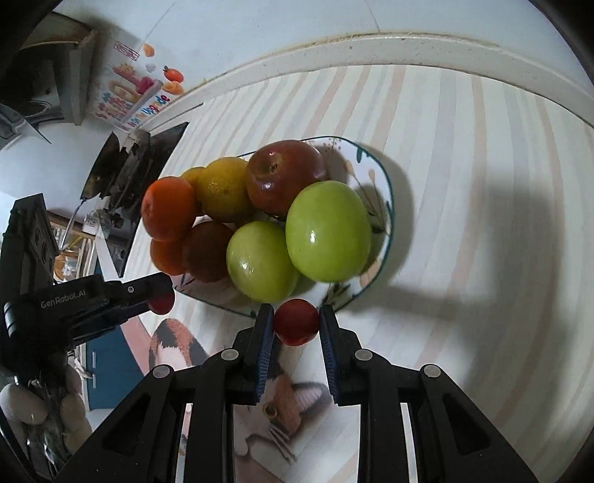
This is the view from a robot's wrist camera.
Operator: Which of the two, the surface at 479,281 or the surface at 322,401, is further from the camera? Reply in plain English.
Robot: That's the surface at 322,401.
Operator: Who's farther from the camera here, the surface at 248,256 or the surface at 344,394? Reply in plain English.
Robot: The surface at 248,256 is the more distant one.
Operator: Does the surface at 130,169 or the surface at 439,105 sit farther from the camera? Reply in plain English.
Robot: The surface at 130,169 is deeper.
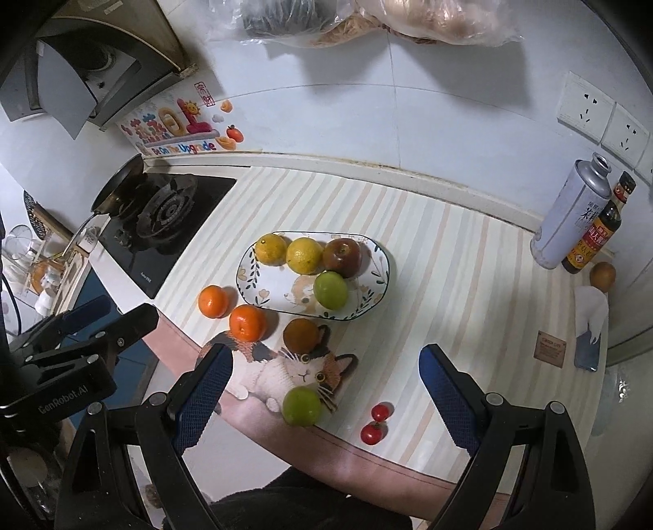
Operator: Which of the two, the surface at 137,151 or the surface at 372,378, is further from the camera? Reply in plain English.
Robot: That's the surface at 137,151.
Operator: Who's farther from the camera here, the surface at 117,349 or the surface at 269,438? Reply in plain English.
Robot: The surface at 269,438 is the more distant one.
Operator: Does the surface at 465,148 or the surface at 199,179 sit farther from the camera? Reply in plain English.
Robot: The surface at 199,179 is deeper.
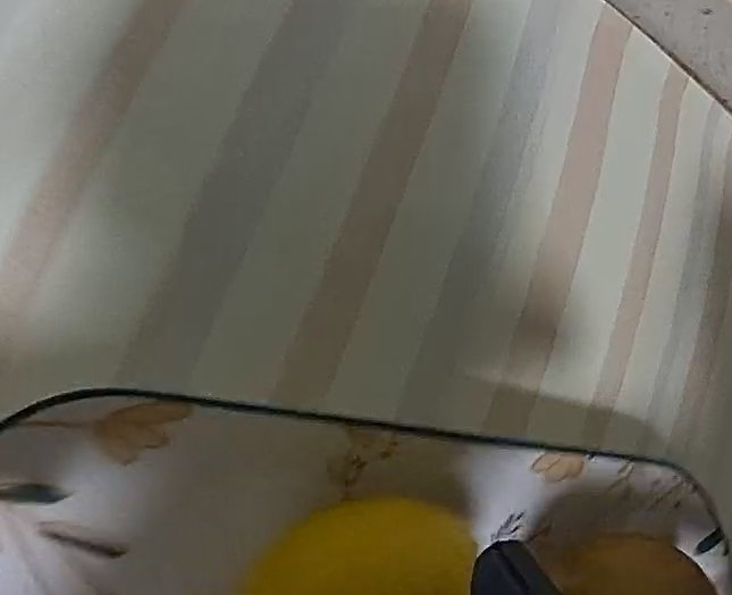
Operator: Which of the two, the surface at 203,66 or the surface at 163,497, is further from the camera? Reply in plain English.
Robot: That's the surface at 203,66.
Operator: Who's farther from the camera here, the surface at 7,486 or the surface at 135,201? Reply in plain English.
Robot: The surface at 135,201 is the more distant one.
